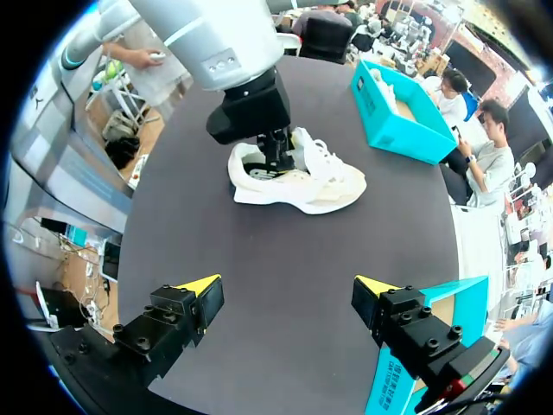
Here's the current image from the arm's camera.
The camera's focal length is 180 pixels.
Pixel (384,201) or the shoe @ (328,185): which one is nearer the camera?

the shoe @ (328,185)

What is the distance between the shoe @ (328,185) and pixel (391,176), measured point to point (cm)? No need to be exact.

25cm

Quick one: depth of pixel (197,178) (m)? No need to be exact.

0.39m

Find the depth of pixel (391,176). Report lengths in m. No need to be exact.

0.44m

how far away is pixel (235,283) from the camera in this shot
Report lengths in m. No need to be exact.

0.32m

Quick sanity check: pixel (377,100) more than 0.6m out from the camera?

no

